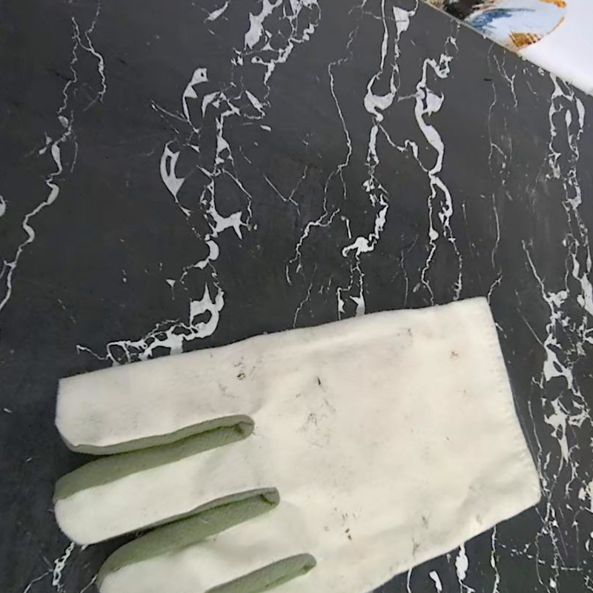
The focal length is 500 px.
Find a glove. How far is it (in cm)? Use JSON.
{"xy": [308, 457], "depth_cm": 25.4}
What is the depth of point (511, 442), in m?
0.312
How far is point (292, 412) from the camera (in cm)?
25.6
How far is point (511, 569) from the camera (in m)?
0.302
